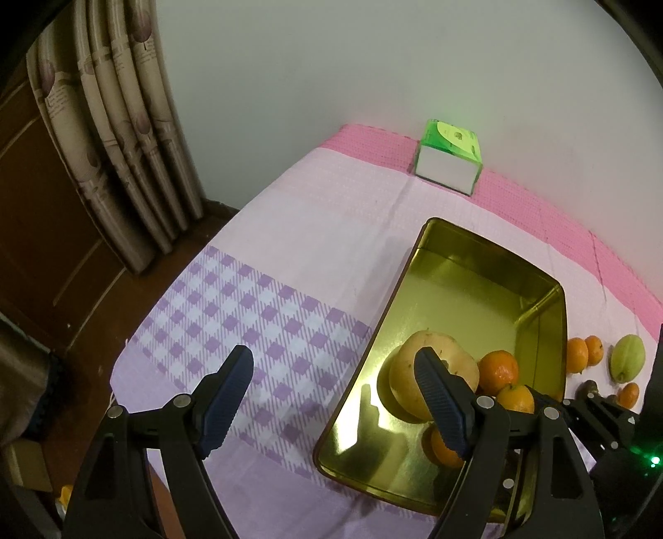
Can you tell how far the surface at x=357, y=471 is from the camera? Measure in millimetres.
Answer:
Approximately 149 millimetres
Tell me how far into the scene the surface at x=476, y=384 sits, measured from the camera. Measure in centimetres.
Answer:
Approximately 14.5 centimetres
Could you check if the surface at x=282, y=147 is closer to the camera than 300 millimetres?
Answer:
No
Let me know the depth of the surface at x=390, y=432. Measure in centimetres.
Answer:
Approximately 16.6 centimetres
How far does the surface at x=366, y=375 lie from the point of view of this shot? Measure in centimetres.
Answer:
Approximately 19.2 centimetres
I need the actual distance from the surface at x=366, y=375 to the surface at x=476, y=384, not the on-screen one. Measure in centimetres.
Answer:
Approximately 8.6 centimetres
